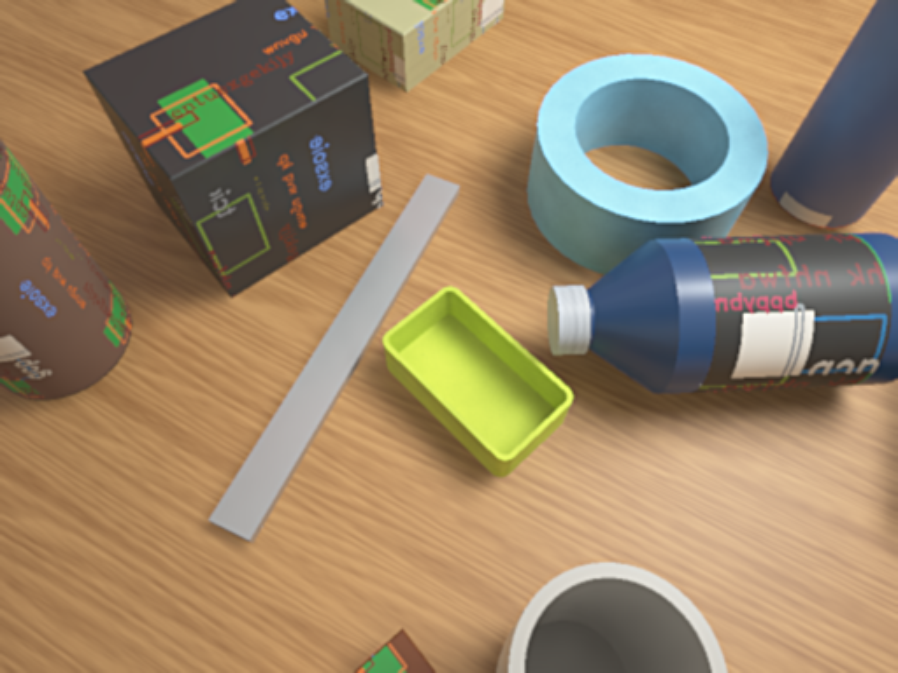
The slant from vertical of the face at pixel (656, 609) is 0°.
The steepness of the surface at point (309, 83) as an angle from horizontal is 0°.
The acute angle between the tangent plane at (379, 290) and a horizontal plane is 0°.
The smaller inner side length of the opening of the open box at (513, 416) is 4.1 cm.
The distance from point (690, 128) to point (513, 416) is 18.7 cm.
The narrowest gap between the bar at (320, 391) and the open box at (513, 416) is 1.2 cm.
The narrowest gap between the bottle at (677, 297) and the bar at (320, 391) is 7.5 cm.
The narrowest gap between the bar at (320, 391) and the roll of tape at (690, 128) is 3.8 cm.
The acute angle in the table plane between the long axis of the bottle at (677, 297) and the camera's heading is 86°.
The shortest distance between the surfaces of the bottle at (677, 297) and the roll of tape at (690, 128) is 0.7 cm.
